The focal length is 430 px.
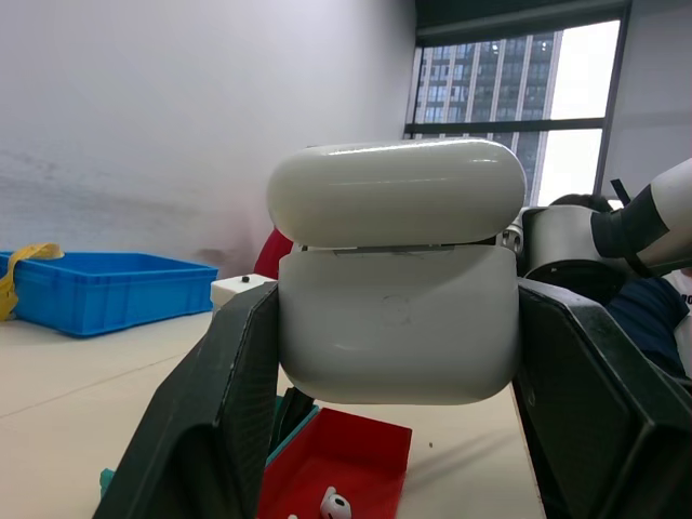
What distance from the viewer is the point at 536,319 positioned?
0.081 meters

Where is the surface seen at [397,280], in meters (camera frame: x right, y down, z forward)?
(0.011, 0.003, 0.086)

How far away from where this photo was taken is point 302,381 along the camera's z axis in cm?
8.9

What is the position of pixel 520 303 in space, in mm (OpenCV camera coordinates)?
(37, 8, 88)

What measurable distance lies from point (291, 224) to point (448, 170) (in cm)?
3.1

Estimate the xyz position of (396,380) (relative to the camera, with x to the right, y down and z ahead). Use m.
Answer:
(0.011, 0.023, 0.084)

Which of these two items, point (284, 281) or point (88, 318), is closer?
point (284, 281)

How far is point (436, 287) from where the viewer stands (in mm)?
84

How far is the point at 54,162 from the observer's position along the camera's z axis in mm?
830

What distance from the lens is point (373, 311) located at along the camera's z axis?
8.7cm

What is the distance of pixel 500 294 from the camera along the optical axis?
0.083m

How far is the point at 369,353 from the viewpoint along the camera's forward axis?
85 mm

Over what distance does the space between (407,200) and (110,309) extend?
64.2cm

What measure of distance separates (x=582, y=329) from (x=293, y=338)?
5.4 centimetres

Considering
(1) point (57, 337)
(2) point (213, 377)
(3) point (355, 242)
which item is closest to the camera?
(2) point (213, 377)

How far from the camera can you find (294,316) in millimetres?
90

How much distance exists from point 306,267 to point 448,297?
29mm

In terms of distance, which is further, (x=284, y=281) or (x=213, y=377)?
(x=284, y=281)

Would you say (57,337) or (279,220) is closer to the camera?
(279,220)

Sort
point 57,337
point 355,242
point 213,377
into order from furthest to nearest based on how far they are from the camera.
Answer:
point 57,337 → point 355,242 → point 213,377

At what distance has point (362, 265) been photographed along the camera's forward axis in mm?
88

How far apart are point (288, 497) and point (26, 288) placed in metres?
0.550
